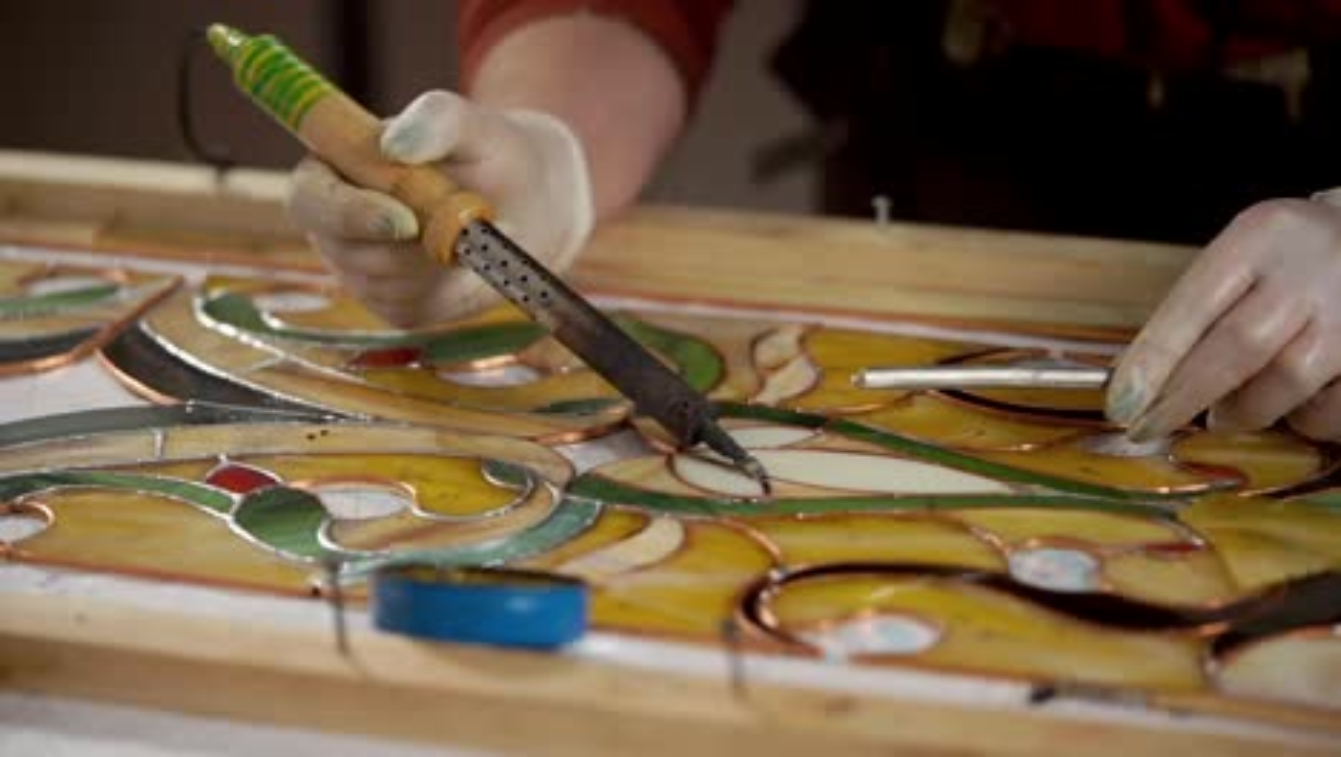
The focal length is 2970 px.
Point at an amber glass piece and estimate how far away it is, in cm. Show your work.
Location: (998, 632)
Edges: (780, 592), (1199, 672)
Apparent span = sqrt((1199 - 780)^2 + (672 - 592)^2) = 427 px
Actual span: about 14.6 cm
Depth = focal length * actual span / apparent span = 2970 * 14.6 / 427 = 101.6 cm
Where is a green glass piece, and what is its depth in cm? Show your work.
Location: (832, 503)
Edges: (568, 491), (1164, 514)
Apparent span = sqrt((1164 - 568)^2 + (514 - 491)^2) = 596 px
Actual span: about 22.7 cm
Depth = focal length * actual span / apparent span = 2970 * 22.7 / 596 = 113.1 cm
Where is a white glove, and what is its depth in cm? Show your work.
Location: (474, 162)
Edges: (316, 248), (585, 162)
Apparent span = sqrt((585 - 316)^2 + (248 - 162)^2) = 282 px
Actual span: about 12.2 cm
Depth = focal length * actual span / apparent span = 2970 * 12.2 / 282 = 128.5 cm
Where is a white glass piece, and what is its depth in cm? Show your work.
Location: (835, 474)
Edges: (674, 468), (1007, 488)
Apparent span = sqrt((1007 - 674)^2 + (488 - 468)^2) = 334 px
Actual span: about 12.9 cm
Depth = focal length * actual span / apparent span = 2970 * 12.9 / 334 = 114.7 cm
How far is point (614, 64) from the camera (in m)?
1.493
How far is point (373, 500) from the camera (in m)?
1.128
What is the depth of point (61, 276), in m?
1.376
